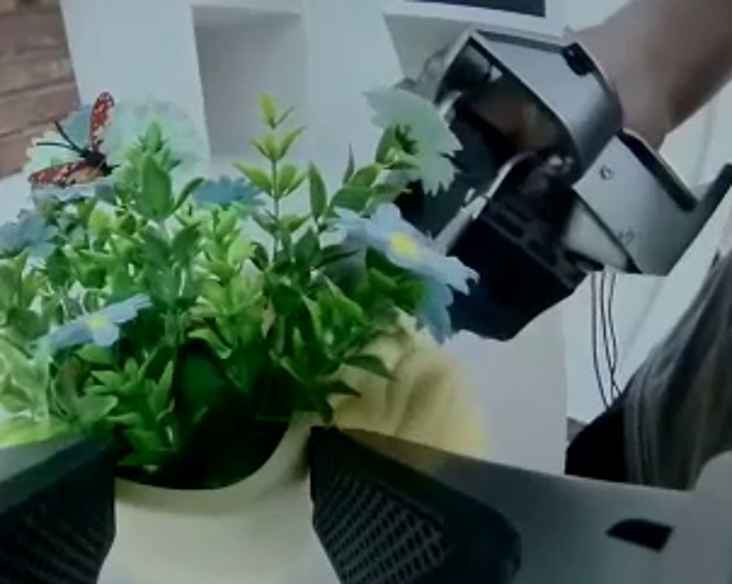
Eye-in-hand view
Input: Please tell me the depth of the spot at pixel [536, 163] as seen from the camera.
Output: It's roughly 143 millimetres from the lens.
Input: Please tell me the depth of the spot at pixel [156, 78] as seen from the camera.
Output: It's roughly 316 millimetres from the lens.
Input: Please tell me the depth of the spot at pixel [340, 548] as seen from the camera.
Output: It's roughly 87 millimetres from the lens.
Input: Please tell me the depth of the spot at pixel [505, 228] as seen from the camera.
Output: It's roughly 170 millimetres from the lens.
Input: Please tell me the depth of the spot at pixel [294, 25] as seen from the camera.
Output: It's roughly 492 millimetres from the lens.
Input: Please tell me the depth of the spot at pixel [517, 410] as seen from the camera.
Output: It's roughly 232 millimetres from the lens.
